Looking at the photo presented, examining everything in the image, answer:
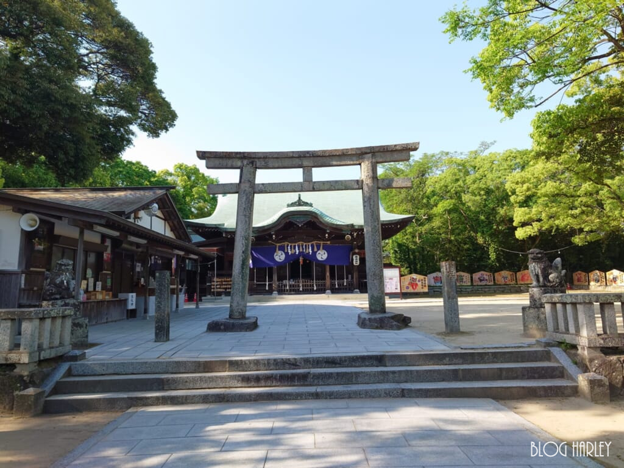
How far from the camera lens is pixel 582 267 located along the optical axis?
27.9m

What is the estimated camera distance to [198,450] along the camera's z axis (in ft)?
10.5

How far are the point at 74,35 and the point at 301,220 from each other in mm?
12587

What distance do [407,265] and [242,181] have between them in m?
21.2

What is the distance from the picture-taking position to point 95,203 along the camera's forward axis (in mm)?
10547

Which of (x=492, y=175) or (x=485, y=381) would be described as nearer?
(x=485, y=381)

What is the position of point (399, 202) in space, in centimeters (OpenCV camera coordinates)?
(686, -246, 2831)

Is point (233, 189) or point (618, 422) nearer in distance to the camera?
point (618, 422)

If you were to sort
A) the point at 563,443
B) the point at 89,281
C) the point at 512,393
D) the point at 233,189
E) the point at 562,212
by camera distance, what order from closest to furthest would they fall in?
the point at 563,443, the point at 512,393, the point at 233,189, the point at 89,281, the point at 562,212

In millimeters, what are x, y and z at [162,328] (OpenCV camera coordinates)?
(-2754, 1733, 6641)

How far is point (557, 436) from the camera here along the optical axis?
3.41 m

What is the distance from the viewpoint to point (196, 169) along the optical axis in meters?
34.0

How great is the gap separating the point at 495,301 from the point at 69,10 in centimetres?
1991

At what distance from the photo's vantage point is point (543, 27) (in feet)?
24.8

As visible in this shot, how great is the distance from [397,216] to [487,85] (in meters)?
12.8

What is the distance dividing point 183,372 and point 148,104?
1252 cm

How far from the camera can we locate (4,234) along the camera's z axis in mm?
8328

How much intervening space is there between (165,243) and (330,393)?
391 inches

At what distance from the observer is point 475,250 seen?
2739cm

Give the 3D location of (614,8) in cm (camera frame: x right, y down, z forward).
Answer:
(582, -433, 693)

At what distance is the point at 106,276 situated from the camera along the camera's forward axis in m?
11.0

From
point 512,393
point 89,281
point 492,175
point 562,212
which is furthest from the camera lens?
point 492,175

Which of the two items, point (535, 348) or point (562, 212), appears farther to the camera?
point (562, 212)
